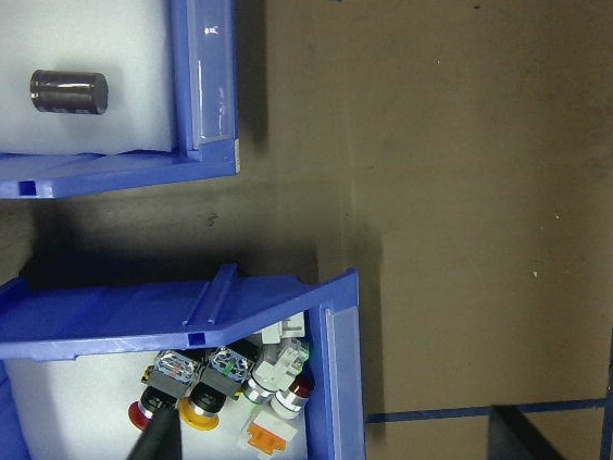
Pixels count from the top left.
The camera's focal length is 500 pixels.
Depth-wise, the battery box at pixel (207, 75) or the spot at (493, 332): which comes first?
The battery box at pixel (207, 75).

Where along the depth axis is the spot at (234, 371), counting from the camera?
Around 406 mm.

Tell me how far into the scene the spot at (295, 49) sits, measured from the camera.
Around 401 mm.

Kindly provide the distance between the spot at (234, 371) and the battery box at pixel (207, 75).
Around 229 mm.

